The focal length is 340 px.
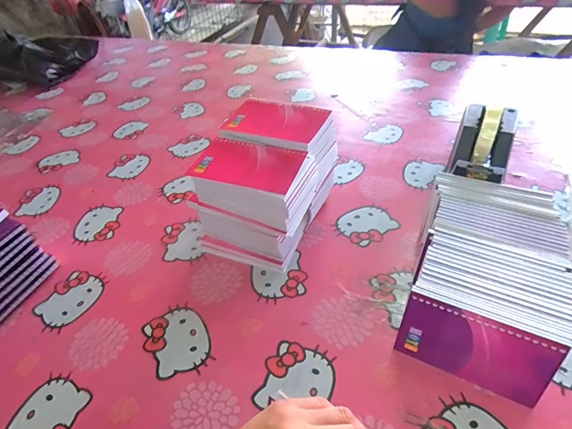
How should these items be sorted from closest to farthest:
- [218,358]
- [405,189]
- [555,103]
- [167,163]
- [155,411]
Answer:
1. [155,411]
2. [218,358]
3. [405,189]
4. [167,163]
5. [555,103]

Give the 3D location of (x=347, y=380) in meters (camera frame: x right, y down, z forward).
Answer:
(0.063, 0.171, 0.351)

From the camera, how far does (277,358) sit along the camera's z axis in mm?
374

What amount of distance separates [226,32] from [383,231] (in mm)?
2549

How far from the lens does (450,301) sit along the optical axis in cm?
32.4

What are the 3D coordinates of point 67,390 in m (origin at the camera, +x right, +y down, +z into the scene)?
(-0.237, 0.191, 0.365)

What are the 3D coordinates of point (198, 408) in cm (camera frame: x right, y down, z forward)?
(-8.9, 19.6, 34.3)

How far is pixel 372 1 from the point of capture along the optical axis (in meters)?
1.779

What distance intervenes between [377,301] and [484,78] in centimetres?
73.4

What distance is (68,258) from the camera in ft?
1.640

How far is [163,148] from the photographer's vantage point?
69.8 cm

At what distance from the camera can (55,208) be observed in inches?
23.52

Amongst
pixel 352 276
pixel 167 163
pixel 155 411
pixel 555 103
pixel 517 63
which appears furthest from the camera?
pixel 517 63

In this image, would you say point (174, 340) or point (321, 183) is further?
point (321, 183)

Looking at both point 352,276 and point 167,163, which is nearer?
point 352,276

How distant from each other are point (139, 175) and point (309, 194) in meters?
0.378

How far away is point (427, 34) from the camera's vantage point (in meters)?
1.506

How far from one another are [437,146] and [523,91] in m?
0.355

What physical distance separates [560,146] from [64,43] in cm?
137.0

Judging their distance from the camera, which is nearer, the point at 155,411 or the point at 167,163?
the point at 155,411

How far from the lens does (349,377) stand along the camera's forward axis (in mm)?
354

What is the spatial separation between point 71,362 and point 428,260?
1.361 feet

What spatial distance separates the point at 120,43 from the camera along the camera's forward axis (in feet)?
4.219
